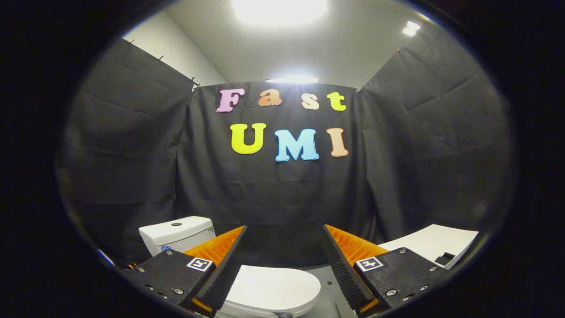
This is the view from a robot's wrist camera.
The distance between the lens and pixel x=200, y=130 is 129.8 cm.
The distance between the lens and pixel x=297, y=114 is 142.9 cm.
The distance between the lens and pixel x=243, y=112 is 140.4 cm.
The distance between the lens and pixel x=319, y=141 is 134.0 cm.
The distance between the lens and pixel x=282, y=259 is 104.4 cm.
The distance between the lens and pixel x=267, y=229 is 110.3 cm.
